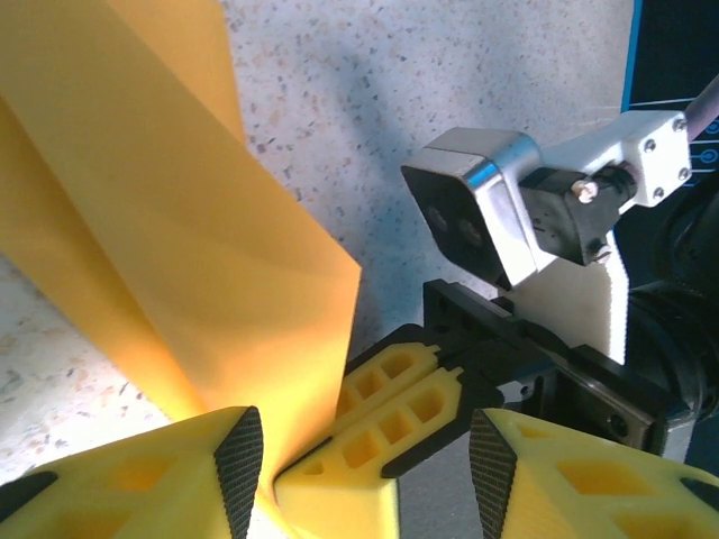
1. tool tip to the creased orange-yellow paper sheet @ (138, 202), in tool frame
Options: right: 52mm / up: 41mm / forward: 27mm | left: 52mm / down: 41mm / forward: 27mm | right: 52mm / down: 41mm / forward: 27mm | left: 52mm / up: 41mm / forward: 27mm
left: 52mm / up: 41mm / forward: 27mm
